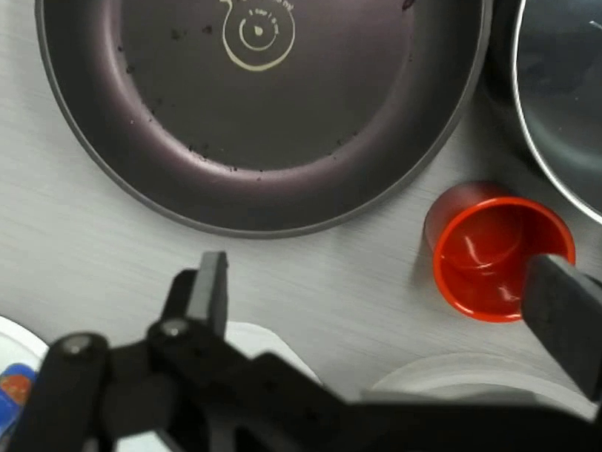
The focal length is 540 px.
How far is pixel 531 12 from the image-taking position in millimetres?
406

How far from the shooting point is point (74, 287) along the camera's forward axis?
51.6 centimetres

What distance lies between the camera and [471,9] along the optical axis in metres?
0.369

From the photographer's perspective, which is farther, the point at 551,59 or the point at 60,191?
the point at 60,191

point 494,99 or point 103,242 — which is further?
point 103,242

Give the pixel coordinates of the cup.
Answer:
(486,263)

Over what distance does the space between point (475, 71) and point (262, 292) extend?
0.256 metres

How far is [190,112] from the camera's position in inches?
17.98

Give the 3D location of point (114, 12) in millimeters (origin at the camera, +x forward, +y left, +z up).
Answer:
(436, 153, 176)

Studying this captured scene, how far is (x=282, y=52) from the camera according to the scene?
43.7 cm

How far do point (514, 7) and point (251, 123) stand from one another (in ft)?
0.722

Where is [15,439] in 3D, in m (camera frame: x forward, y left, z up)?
(0.082, 0.044, -0.033)

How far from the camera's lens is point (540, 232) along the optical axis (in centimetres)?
41.9

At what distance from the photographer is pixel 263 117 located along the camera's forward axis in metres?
0.453

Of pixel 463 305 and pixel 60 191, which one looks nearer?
pixel 463 305

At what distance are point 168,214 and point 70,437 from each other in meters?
0.348

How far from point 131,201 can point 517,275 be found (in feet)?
1.092

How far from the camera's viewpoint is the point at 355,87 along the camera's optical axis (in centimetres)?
44.0
